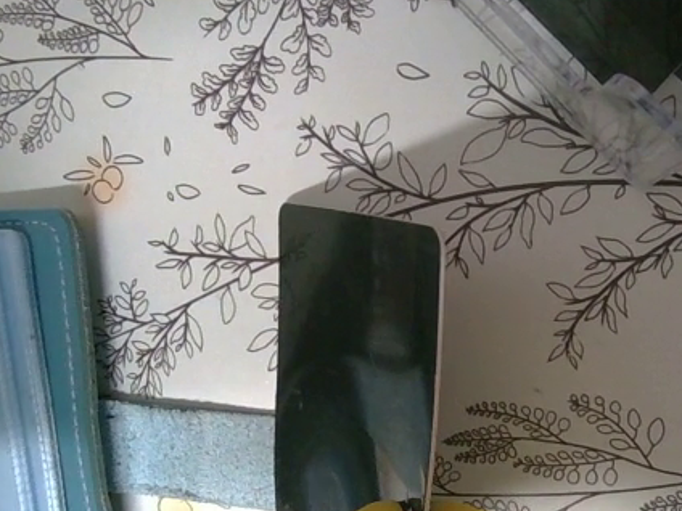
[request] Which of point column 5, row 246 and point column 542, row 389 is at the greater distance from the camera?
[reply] Point column 5, row 246
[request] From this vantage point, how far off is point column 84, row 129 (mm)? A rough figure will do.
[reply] Roughly 136 mm
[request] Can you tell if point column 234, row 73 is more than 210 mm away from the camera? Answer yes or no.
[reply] No
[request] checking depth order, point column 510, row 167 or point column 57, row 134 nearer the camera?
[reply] Point column 510, row 167
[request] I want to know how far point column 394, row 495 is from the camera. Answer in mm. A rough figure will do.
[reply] Roughly 95 mm
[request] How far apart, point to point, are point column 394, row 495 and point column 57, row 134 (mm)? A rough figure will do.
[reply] Roughly 101 mm
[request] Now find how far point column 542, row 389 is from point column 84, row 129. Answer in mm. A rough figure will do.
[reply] Roughly 105 mm
